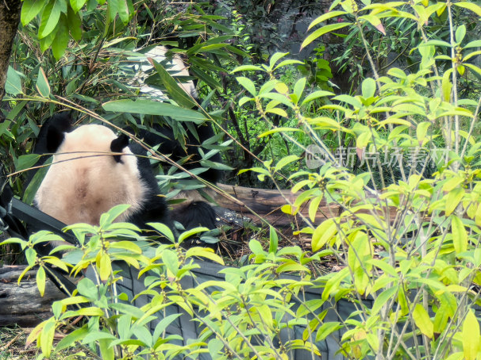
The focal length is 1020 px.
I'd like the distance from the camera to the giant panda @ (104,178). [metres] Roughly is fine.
3.66 m

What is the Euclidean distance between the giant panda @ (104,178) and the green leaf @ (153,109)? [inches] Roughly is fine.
33 in

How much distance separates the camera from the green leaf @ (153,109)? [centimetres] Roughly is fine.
287 cm

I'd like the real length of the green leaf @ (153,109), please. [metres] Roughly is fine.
0.29 m

